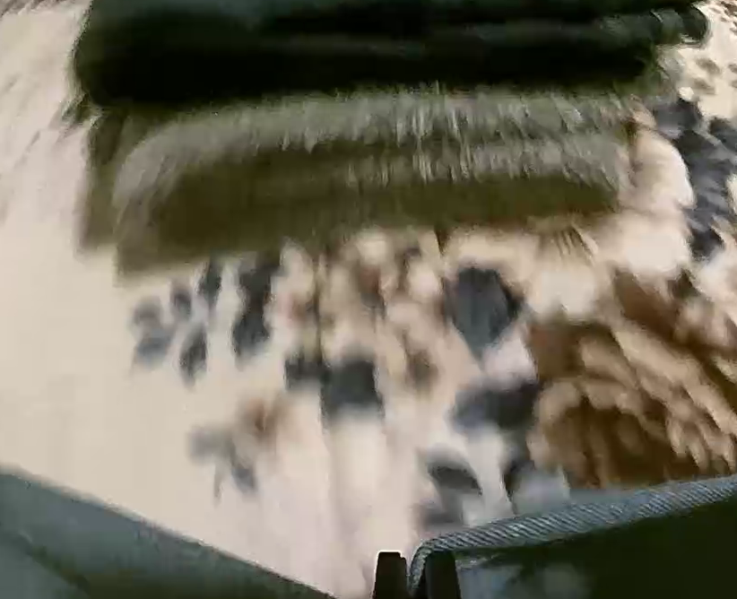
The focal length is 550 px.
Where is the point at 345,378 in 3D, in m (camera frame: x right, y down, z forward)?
(-0.012, 0.043, 0.296)

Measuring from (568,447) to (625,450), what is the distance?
3.4cm

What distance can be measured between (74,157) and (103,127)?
3.4 cm

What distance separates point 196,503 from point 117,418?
0.073m

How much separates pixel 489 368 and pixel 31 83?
533 millimetres

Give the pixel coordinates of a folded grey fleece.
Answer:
(370, 165)

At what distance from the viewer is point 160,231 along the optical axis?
34.9 centimetres

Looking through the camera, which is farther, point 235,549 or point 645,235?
point 645,235

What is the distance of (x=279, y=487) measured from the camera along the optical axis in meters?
0.270

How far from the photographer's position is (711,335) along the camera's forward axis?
29.9 centimetres

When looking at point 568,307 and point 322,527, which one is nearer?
point 322,527

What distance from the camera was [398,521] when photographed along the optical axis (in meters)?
0.260

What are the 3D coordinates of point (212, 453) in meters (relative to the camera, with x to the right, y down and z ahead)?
(-0.085, 0.080, 0.280)

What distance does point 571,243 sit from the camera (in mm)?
326

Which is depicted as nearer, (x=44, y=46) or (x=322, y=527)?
(x=322, y=527)

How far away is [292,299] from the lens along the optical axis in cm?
32.0

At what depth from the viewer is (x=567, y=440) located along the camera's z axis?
27.5 cm

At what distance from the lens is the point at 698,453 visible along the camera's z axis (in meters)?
0.267
